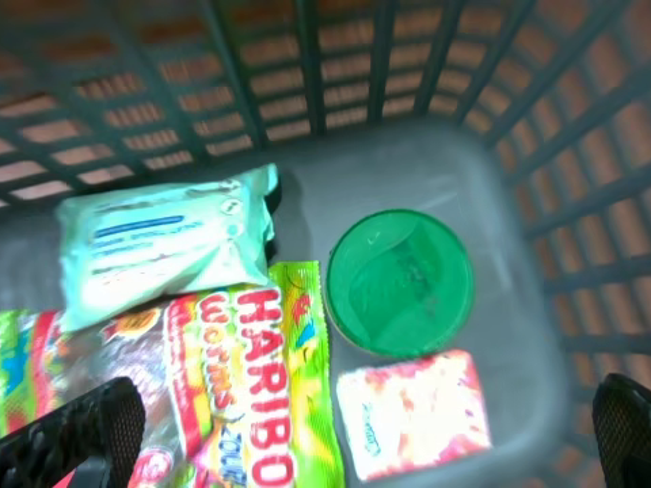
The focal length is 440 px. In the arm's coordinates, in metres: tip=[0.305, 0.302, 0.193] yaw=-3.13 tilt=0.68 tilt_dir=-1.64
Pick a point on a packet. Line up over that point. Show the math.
Packet: at (163, 239)
Where the gripper would land: (349, 364)
Gap right in the picture: about -0.101 m
Gap up in the picture: about 0.065 m
Picture right, in the arm's axes = (cos(yaw), sin(yaw)) = (cos(-3.13), sin(-3.13)) = (-1.000, -0.012)
Picture up, in the arm's axes = (-sin(yaw), cos(yaw)) = (0.012, -1.000)
Move = gap right * picture right + gap up * picture up = -0.101 * (-1.000, -0.012) + 0.065 * (0.012, -1.000) = (0.102, -0.064) m
Goal = tip + move = (0.305, 0.302) + (0.102, -0.064) = (0.407, 0.238) m
Length of the move = sqrt(0.102^2 + (-0.064)^2) = 0.120 m
Lined up before moving (within 0.02 m)? 0.120 >= 0.02, so no
